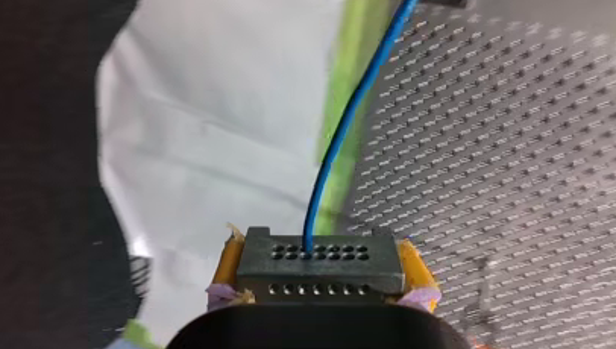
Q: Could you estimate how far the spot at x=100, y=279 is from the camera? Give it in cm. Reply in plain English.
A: Approximately 78.2 cm.
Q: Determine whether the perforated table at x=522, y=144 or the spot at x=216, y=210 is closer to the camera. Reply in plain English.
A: The nearer one is the perforated table at x=522, y=144.
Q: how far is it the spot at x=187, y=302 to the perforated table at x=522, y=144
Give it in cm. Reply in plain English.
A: approx 58.1 cm
